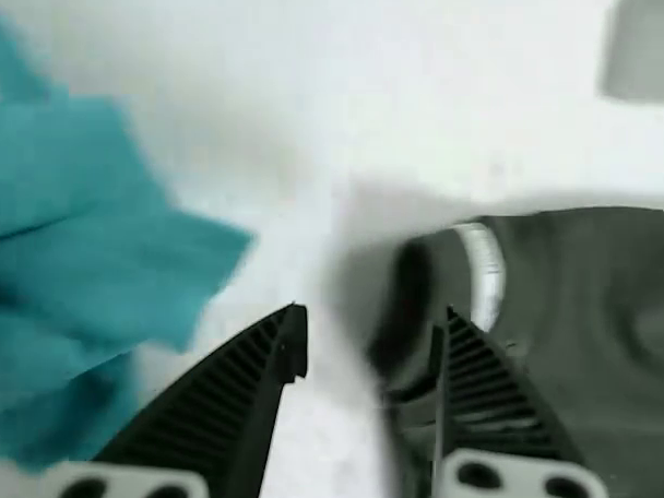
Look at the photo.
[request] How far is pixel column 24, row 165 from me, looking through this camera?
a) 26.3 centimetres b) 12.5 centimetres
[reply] b
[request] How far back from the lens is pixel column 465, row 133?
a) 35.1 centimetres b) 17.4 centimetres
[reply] b
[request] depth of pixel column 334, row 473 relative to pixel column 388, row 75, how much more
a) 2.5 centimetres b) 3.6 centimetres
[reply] b
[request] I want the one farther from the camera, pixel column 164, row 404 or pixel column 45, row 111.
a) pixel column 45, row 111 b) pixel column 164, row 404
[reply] a
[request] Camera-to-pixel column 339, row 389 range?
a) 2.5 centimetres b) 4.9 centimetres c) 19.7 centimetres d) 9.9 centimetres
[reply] c
